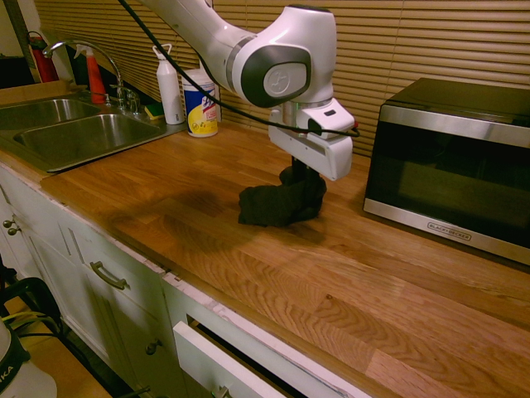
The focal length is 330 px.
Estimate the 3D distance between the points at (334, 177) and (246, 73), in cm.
22.0
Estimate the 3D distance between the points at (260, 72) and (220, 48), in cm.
10.2
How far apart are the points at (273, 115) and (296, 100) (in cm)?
11.1
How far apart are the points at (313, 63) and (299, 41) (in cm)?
4.0
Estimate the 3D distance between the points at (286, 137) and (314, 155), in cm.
8.3
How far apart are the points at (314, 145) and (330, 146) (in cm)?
5.3
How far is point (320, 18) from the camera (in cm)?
45.4
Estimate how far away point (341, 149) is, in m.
0.520
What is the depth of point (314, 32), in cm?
45.8
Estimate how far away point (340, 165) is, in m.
0.531
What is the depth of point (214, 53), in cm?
50.4
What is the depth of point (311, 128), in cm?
52.2
